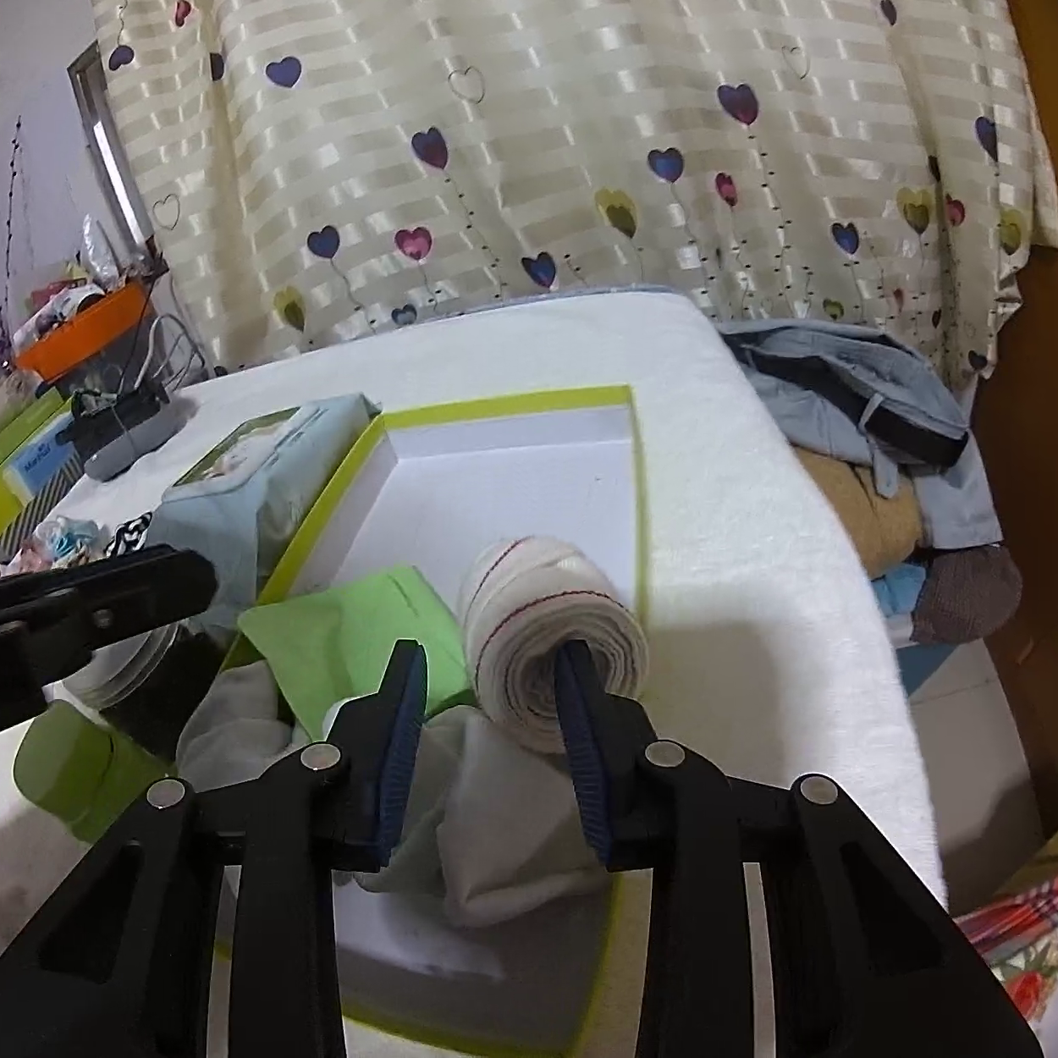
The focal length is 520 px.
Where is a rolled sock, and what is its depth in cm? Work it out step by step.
Location: (540, 610)
Opposite edges: (473, 694), (611, 583)
Apparent size = √((611 − 473)² + (694 − 583)²) = 177 px
Physical size ≈ 4.3 cm
Depth = focal length × physical size ÷ apparent size = 520 × 4.3 ÷ 177 = 12.6 cm
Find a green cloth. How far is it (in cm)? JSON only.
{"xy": [354, 627], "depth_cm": 19.8}
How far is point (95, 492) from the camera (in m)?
0.481
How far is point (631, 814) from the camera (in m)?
0.070
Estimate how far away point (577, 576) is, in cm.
12.7
